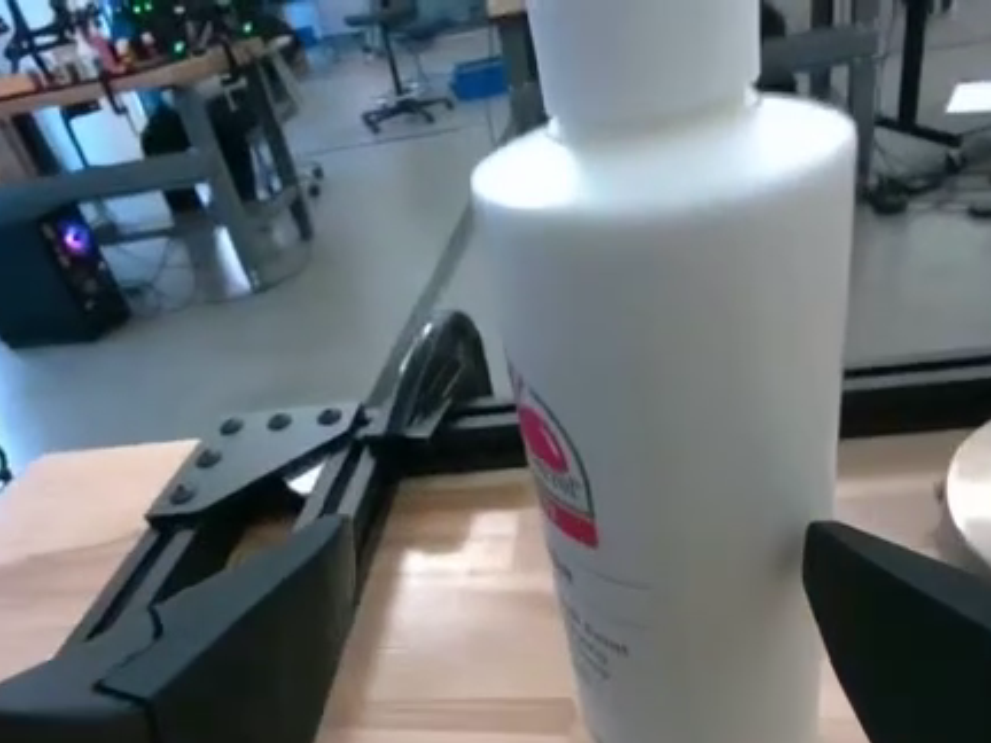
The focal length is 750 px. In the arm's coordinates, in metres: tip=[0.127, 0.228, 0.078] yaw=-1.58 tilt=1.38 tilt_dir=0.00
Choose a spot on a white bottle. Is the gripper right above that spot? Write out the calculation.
White bottle: pixel (680, 390)
Spot straight below the gripper: (582, 549)
Offset right in the image ~ 0.012 m
Offset up in the image ~ -0.006 m, after correcting for the viewing angle (in raw pixels, the point is above the landing spot)
Image right, in the arm's axes = (cos(yaw), sin(yaw)) = (cos(-1.58), sin(-1.58)) = (-0.009, -1.000)
Image up, in the arm's axes = (-sin(yaw), cos(yaw)) = (1.000, -0.009)
Move = offset right * image right + offset up * image up = 0.012 * (-0.009, -1.000) + (-0.006) * (1.000, -0.009) = (-0.006, -0.012) m
New position = tip + move = (0.127, 0.228) + (-0.006, -0.012) = (0.121, 0.216) m
Distance to move = sqrt((-0.006)**2 + (-0.012)**2) = 0.013 m
Lined up (within 0.02 m)? 0.013 < 0.02, so yes
